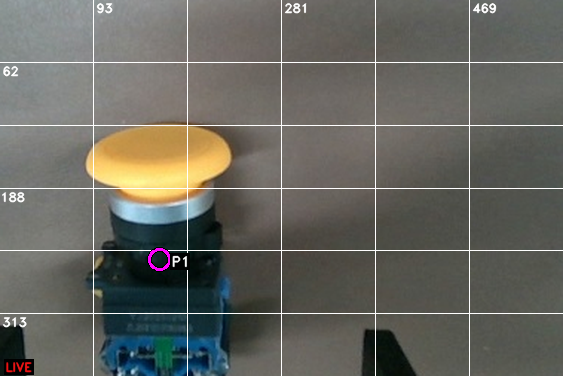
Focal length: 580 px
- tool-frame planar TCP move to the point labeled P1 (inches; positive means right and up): -0.4, 1.1
